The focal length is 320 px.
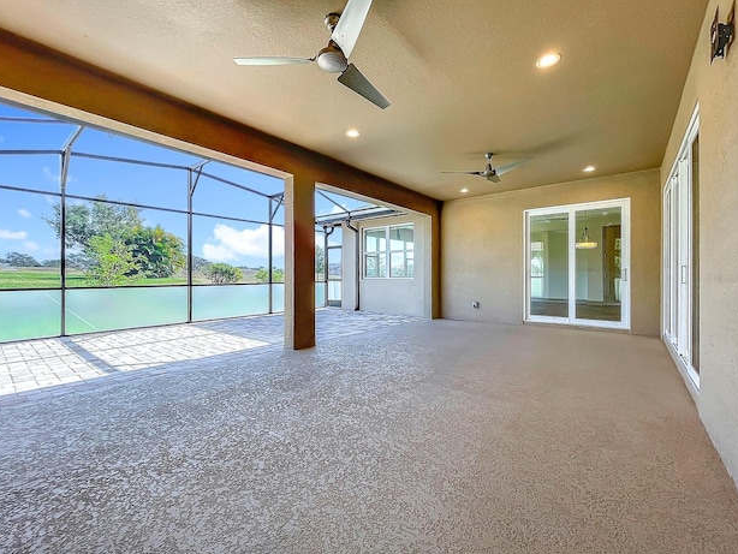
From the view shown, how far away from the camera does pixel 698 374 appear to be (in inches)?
101

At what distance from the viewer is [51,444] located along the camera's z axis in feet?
6.70

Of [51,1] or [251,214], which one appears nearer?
[51,1]

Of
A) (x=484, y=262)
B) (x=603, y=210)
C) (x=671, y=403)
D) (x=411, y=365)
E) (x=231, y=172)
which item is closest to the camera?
(x=671, y=403)

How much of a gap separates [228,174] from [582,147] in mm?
8238

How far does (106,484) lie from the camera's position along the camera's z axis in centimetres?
163

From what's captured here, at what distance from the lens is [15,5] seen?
2.12 metres

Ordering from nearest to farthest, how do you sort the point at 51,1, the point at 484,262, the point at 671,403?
the point at 51,1 < the point at 671,403 < the point at 484,262

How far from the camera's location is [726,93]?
177 centimetres

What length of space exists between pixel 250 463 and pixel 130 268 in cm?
921

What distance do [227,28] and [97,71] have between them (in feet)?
4.60

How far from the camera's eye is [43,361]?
13.2 ft

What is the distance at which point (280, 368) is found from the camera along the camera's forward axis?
369cm

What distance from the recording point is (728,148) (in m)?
1.71

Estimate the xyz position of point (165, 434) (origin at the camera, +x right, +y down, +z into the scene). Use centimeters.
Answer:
(-137, 106, 216)

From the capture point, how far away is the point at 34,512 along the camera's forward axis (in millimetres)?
1430

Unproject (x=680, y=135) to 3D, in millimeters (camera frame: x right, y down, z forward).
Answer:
(3290, -1495, 3429)

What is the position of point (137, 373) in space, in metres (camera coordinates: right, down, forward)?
(-2.55, 1.06, 3.55)

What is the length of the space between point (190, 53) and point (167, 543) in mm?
3229

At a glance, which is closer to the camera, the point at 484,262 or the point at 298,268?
the point at 298,268

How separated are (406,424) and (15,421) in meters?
2.86

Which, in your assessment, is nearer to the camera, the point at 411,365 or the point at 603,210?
the point at 411,365

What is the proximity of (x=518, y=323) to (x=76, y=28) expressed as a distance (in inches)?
291
